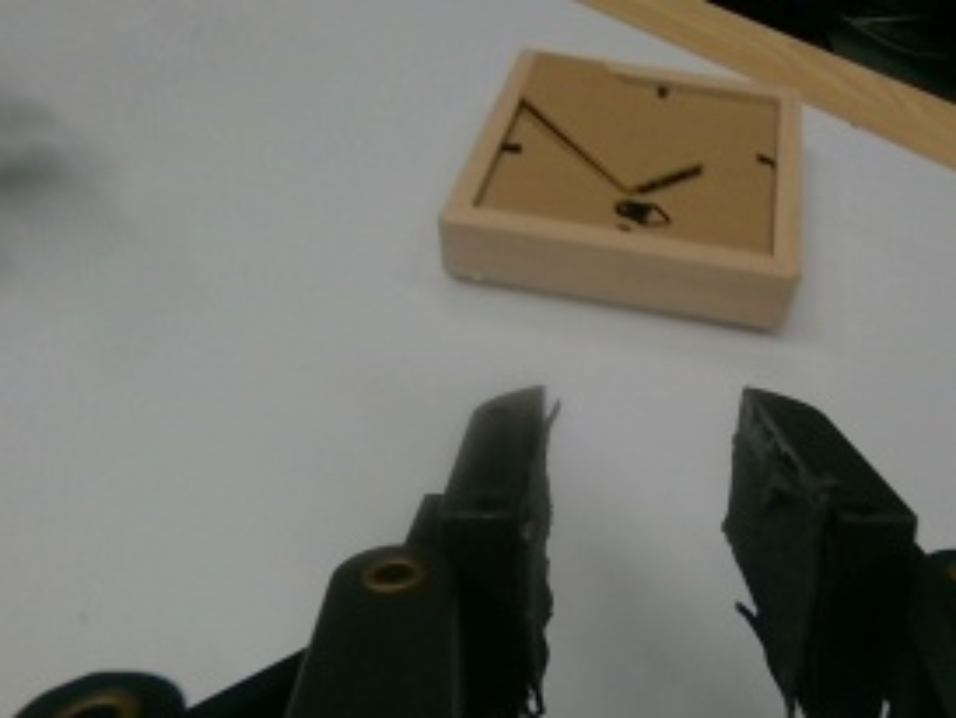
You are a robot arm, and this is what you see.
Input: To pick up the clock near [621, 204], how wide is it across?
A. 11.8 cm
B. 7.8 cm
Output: A. 11.8 cm
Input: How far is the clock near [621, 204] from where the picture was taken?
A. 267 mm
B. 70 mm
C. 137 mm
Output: A. 267 mm
